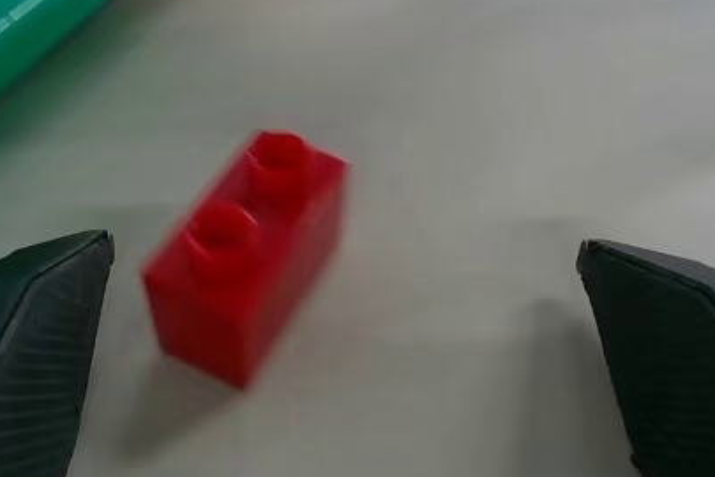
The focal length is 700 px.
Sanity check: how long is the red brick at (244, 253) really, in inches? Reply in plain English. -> The estimated length of the red brick at (244, 253) is 1.6 inches.
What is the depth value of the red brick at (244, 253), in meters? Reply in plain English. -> From the lens, the red brick at (244, 253) is about 0.096 meters away.
